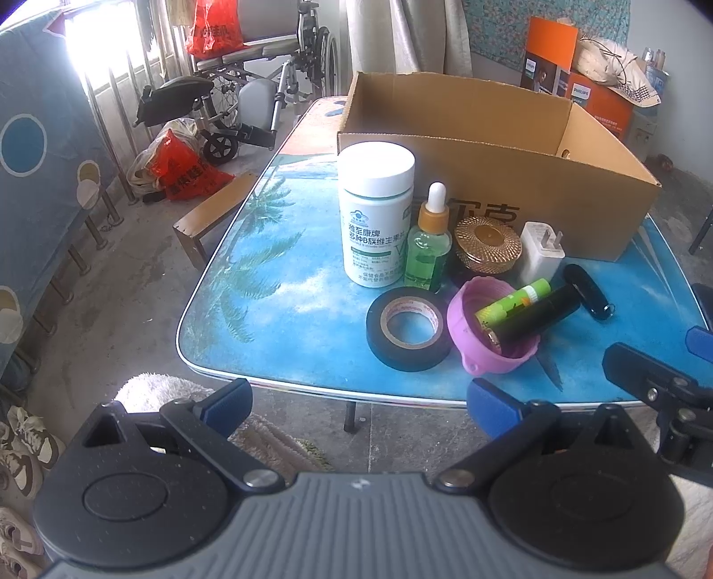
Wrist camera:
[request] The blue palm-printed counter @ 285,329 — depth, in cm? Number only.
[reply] 25.9
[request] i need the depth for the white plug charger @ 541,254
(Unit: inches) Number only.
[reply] 9.4
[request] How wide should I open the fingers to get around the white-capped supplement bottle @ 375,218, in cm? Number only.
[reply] 5.1
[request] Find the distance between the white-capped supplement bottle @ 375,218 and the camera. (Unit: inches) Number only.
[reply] 8.7
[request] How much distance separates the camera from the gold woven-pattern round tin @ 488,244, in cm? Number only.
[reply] 24.7
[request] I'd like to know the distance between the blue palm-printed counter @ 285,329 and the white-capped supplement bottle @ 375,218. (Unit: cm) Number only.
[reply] 11.2
